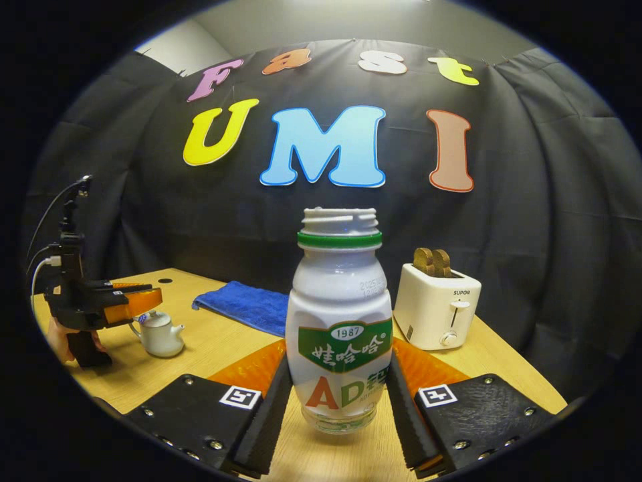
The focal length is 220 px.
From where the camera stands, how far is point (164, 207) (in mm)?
658

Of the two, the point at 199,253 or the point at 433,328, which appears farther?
the point at 199,253

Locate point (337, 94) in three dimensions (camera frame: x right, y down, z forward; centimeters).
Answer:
(3.9, -53.2, 53.0)

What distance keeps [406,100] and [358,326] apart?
2.364ft

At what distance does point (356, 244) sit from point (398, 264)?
1.646 ft

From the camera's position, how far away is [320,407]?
89 mm

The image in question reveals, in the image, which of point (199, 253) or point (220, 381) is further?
point (199, 253)

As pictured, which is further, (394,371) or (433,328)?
(433,328)

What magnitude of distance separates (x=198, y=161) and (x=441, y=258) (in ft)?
2.67

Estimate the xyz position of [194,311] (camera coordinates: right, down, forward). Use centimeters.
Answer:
(-32.0, 19.4, 44.0)

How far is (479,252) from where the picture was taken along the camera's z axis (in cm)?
49.0

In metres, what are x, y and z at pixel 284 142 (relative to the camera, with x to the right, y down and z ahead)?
(-0.109, -0.319, 0.552)

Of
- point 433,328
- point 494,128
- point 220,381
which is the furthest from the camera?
point 494,128

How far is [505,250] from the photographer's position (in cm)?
45.2

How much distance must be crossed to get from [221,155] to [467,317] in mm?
821

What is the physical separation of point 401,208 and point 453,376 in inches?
19.82

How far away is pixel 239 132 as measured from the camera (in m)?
0.59

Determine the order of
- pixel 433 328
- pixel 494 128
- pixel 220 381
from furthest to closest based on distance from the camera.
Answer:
1. pixel 494 128
2. pixel 433 328
3. pixel 220 381

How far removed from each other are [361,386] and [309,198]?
0.52 meters

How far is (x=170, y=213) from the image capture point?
66.4 cm

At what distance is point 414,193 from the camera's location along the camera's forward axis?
0.51 m

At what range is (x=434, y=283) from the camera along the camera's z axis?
31.5 cm

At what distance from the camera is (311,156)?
1.769 feet
